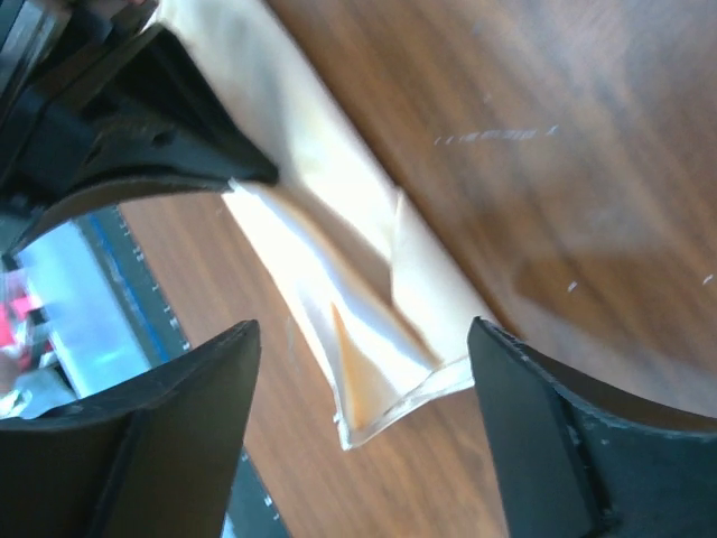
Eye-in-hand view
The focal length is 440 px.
| the point at (445, 63) range from camera (cm) | 15.3 |
| measured depth of the point at (496, 58) (cm) | 14.1 |
| depth of the point at (469, 151) (cm) | 15.8 |
| the point at (305, 151) distance from viewpoint (cm) | 20.6 |
| direct distance the point at (469, 151)–the point at (626, 20) (cm) | 5.8 |
| depth gap the point at (74, 340) vs the point at (626, 20) (cm) | 57.7 |
| depth of the point at (235, 290) (cm) | 30.7 |
| the point at (445, 63) → the point at (496, 58) length (cm) | 1.9 |
